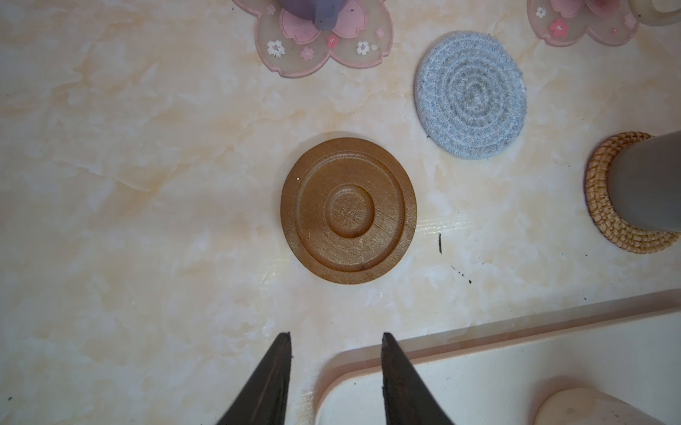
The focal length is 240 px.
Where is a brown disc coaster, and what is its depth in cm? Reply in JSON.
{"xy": [347, 209], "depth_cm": 19.3}
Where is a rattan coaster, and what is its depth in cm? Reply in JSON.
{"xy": [598, 217], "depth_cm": 21.8}
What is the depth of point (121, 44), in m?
0.190
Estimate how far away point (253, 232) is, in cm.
19.0
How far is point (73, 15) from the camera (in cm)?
18.8
